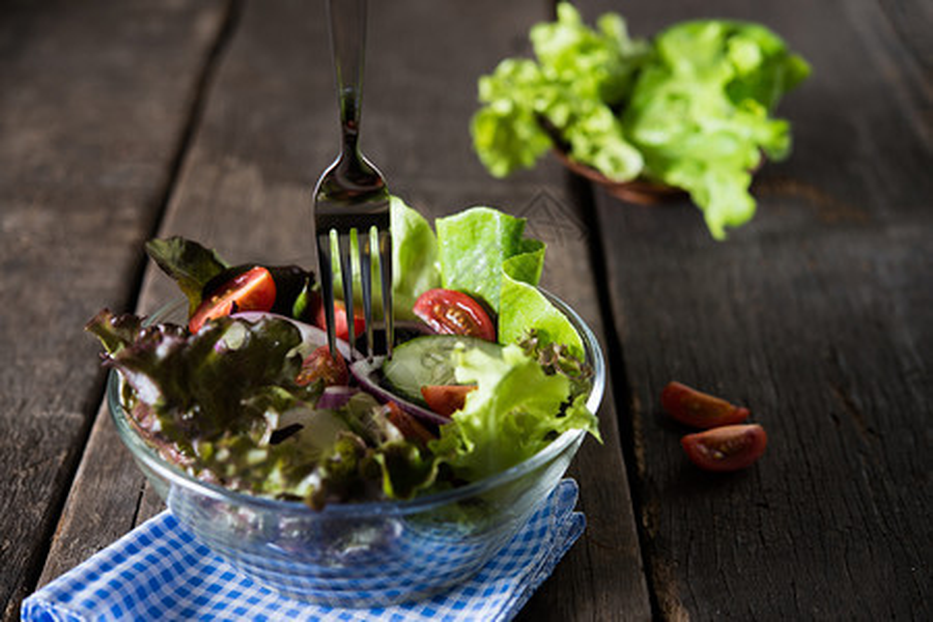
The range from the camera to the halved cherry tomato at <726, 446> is 0.645m.
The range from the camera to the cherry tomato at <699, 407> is 0.681m.
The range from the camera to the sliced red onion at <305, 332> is 0.594m.
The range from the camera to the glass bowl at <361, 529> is 0.516m.
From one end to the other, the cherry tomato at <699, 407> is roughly 0.035m.
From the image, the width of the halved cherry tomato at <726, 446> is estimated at 0.016m.
